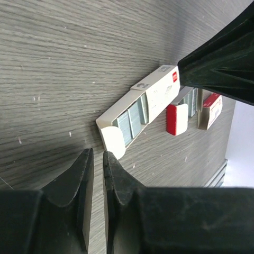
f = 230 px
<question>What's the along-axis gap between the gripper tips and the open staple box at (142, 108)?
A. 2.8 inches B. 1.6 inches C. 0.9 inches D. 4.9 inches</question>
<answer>B</answer>
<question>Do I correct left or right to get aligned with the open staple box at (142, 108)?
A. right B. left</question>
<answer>A</answer>
